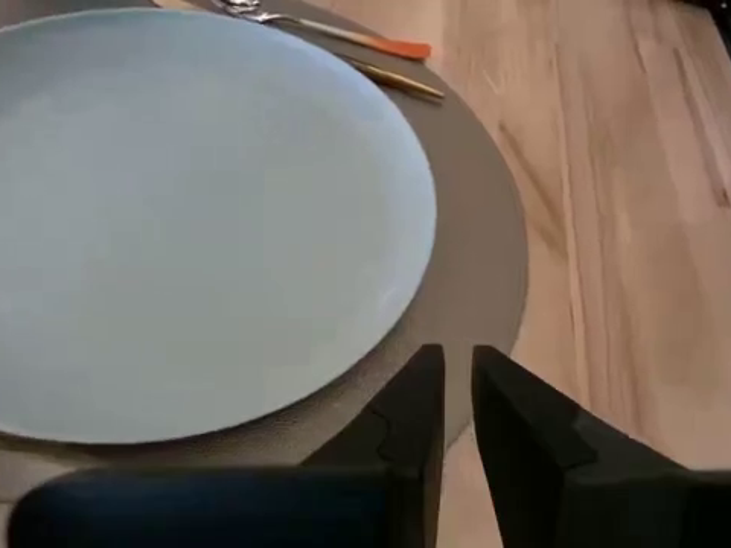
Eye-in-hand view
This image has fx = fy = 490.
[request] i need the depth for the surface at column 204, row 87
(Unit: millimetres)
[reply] ~315 millimetres
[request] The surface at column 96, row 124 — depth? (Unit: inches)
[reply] ~11.2 inches
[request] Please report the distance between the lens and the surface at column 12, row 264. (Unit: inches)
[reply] ~9.2 inches
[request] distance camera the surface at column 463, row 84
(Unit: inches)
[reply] ~14.6 inches
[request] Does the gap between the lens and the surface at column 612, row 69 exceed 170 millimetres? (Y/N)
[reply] Y
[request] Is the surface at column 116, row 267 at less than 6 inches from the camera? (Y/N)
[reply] N
